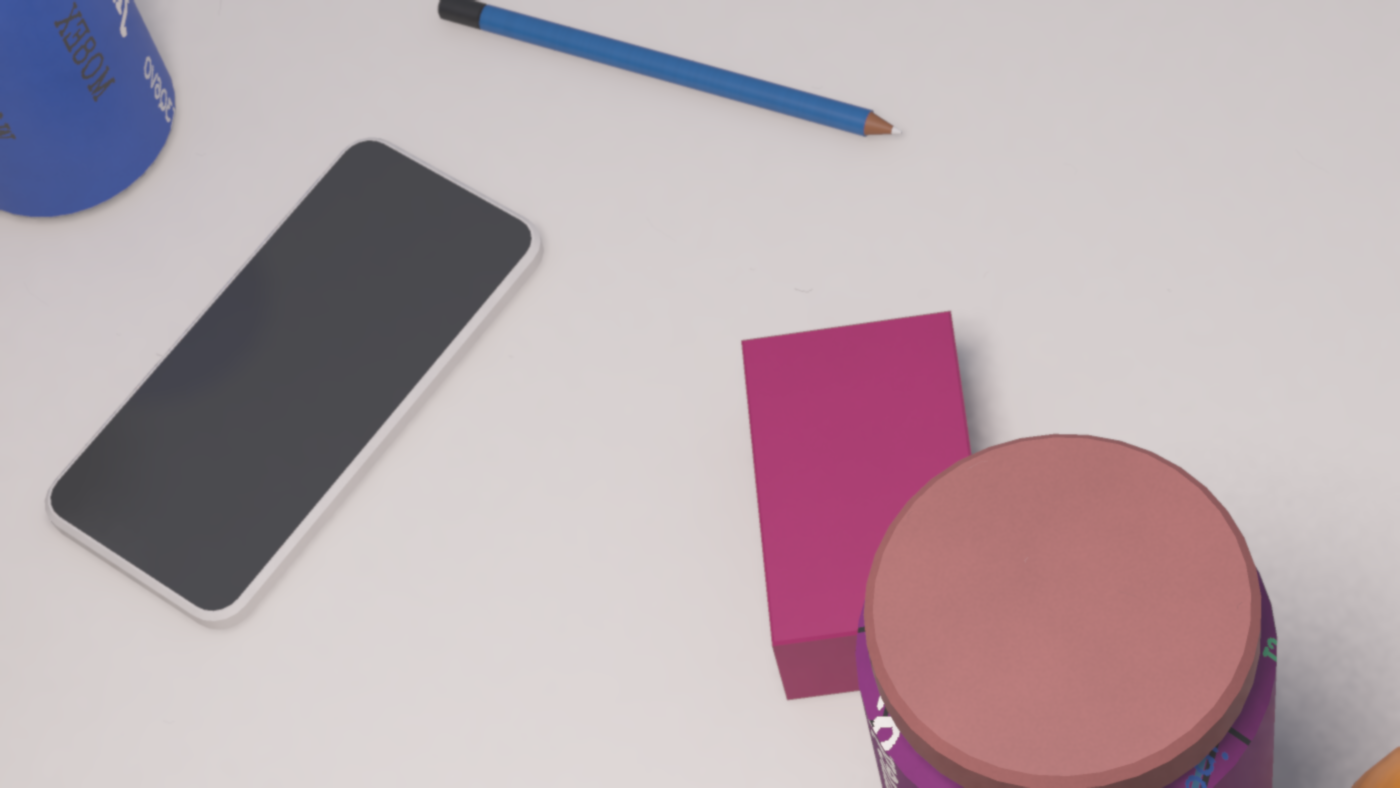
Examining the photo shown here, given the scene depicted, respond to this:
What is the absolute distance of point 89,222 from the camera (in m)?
0.901

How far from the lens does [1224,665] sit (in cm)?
61.9

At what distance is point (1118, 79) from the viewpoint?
0.877 meters

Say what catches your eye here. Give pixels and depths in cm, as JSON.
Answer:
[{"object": "phone", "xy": [293, 381], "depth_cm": 85.5}, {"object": "jar", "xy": [1067, 628], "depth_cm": 62.8}]

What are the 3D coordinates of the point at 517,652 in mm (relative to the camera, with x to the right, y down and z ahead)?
(-46, 66, 815)

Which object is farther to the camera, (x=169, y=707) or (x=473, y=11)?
(x=473, y=11)

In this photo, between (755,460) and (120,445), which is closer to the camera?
(755,460)

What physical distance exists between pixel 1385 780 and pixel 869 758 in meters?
0.138

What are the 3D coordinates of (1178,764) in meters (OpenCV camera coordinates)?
(0.092, 0.072, 0.617)

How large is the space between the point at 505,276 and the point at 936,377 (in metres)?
0.131

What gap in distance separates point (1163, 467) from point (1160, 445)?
0.178 metres

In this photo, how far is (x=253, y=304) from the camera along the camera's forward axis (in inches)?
34.24

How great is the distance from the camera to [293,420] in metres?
0.849

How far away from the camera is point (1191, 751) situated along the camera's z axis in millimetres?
616

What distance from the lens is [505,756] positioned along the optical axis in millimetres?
801

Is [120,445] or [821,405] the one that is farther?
[120,445]

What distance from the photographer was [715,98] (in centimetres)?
89.3

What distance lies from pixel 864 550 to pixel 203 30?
27.9 centimetres
